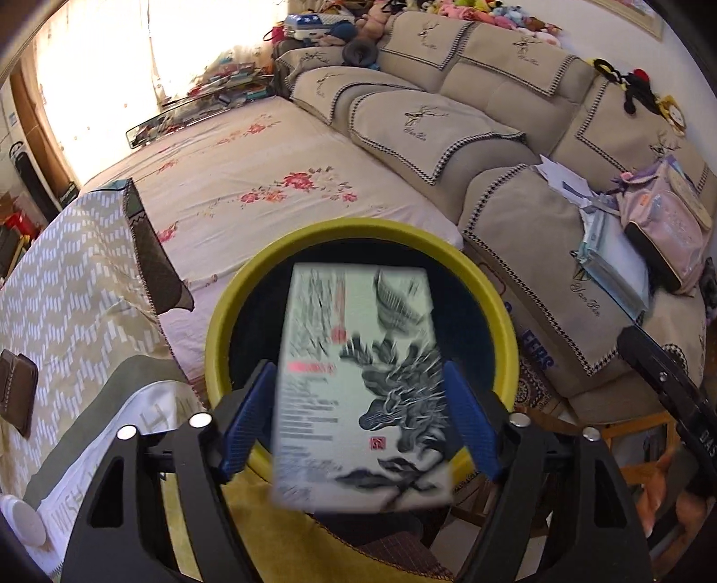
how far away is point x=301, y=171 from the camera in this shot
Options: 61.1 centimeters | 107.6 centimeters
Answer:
107.6 centimeters
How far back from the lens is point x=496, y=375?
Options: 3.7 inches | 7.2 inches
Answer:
7.2 inches
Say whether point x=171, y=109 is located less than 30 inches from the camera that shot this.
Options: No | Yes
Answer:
No
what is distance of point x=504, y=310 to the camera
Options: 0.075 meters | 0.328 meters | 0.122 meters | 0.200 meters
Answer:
0.200 meters
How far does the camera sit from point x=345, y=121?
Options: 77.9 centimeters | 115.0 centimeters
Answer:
115.0 centimeters
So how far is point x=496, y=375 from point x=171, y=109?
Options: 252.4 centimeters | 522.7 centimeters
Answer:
252.4 centimeters
